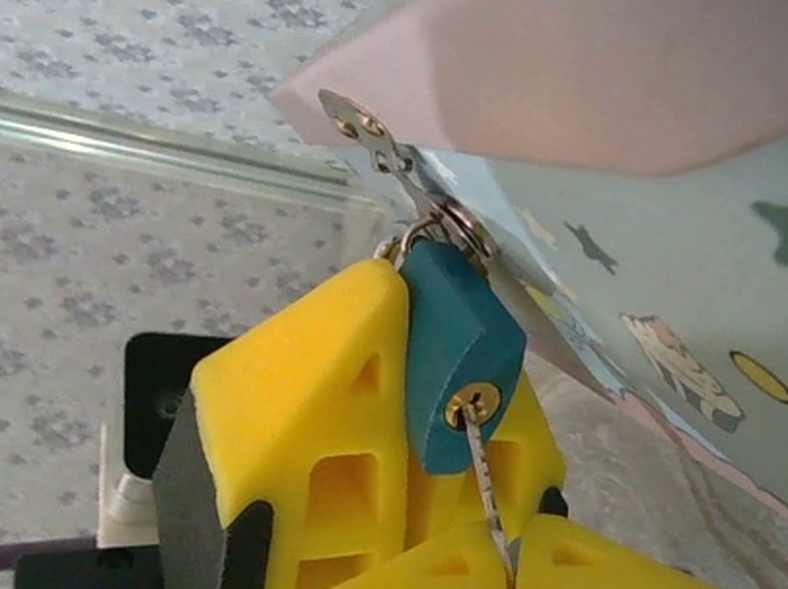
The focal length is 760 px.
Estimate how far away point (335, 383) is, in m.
0.100
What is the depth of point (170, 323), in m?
0.761
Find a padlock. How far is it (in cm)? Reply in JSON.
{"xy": [465, 343], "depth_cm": 9.8}
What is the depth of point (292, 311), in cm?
11.5
